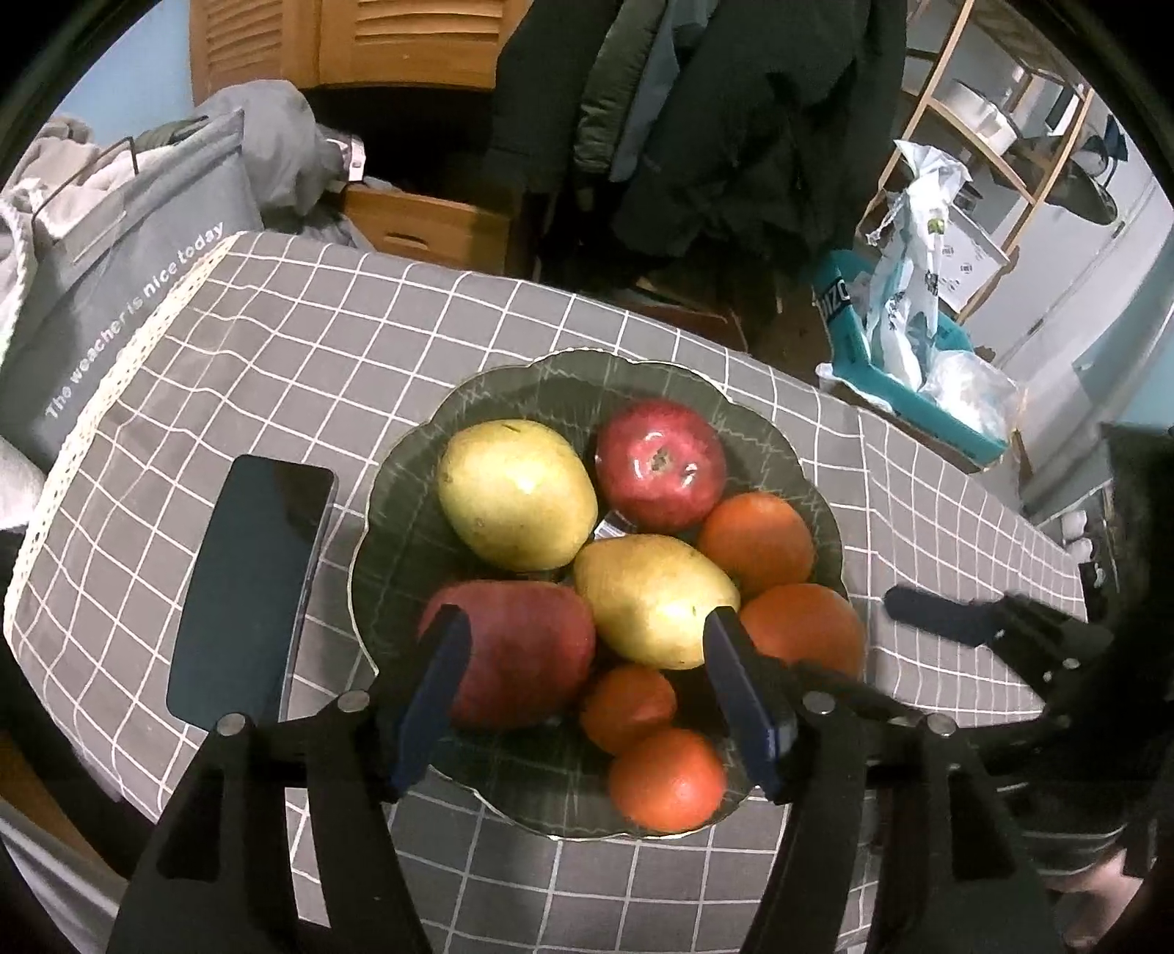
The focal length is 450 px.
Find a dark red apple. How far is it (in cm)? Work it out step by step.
Location: (658, 455)
Edge pixels: (630, 406), (690, 525)
Size in the image = √((690 − 630)² + (525 − 406)²) = 133 px
Actual size ≈ 6.6 cm
Distance = focal length × actual size ÷ size in the image = 450 × 6.6 ÷ 133 = 22.3 cm
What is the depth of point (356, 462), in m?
0.239
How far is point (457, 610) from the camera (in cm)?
11.0
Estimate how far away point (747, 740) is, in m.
0.076
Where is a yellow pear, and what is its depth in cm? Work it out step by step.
Location: (650, 591)
Edge pixels: (614, 649), (683, 542)
Size in the image = √((683 − 614)² + (649 − 542)²) = 127 px
Actual size ≈ 5.5 cm
Distance = focal length × actual size ÷ size in the image = 450 × 5.5 ÷ 127 = 19.5 cm
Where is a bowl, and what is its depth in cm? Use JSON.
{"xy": [540, 776], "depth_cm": 17.9}
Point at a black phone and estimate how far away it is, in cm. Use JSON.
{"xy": [242, 614], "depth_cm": 17.6}
